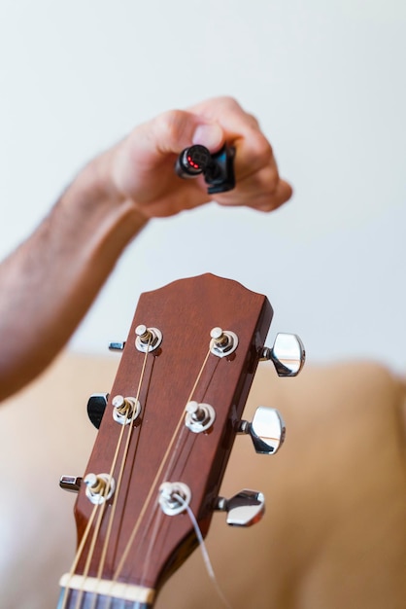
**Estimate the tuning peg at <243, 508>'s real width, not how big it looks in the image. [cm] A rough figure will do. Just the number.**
2

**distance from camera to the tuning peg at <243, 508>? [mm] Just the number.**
492

